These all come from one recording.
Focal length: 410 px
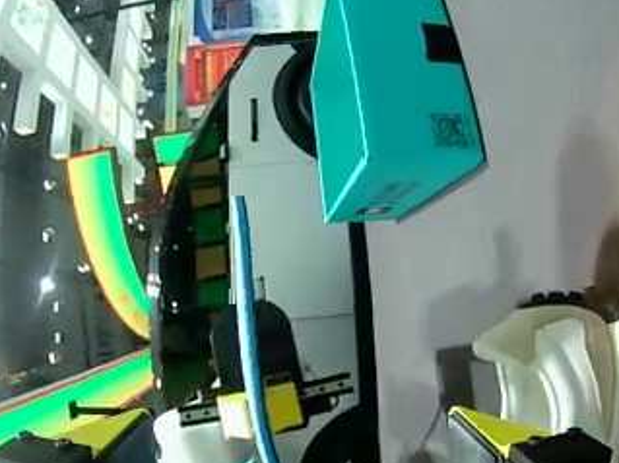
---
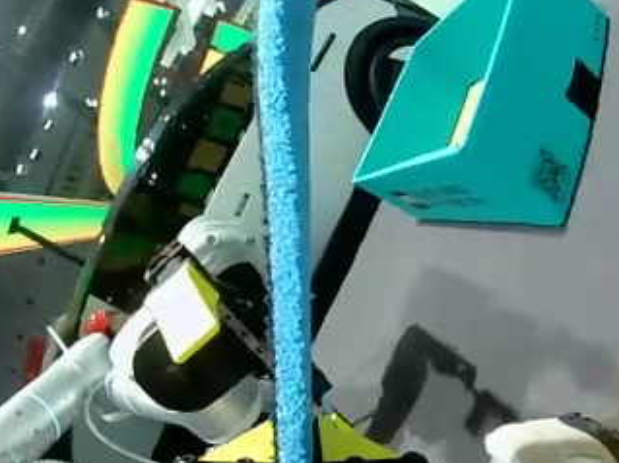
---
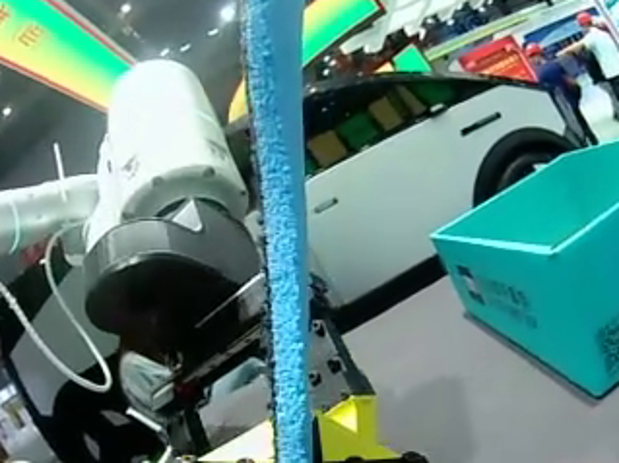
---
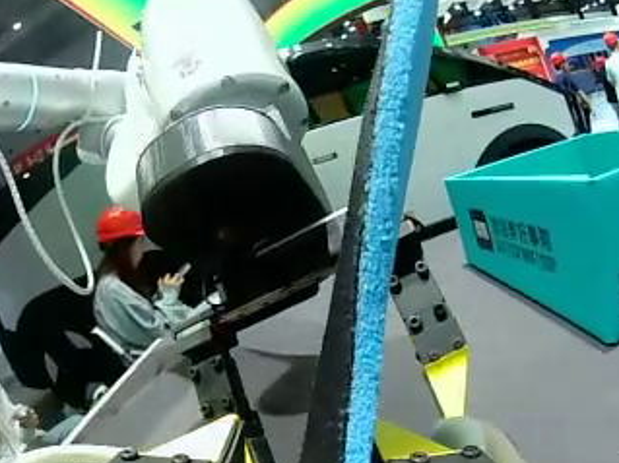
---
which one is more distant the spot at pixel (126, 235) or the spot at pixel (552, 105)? The spot at pixel (552, 105).
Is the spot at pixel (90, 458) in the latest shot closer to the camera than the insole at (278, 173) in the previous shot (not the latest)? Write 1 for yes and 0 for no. 0
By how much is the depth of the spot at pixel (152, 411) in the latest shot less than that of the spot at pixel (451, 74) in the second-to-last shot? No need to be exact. 207 cm.
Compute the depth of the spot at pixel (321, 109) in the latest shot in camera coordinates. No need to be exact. 271 cm.
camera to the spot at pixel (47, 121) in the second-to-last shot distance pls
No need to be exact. 521 cm.
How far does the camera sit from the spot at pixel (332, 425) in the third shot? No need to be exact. 10 cm.
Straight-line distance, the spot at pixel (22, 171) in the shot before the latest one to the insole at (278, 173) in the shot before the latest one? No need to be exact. 705 cm.
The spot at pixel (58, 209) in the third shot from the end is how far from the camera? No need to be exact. 558 cm.
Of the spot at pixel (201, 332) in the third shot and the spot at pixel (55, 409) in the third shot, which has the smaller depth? The spot at pixel (201, 332) in the third shot.
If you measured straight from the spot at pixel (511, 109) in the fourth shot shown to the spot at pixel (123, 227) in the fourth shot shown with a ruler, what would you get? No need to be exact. 243 cm.
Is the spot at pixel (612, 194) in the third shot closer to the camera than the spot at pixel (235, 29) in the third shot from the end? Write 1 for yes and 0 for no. 1
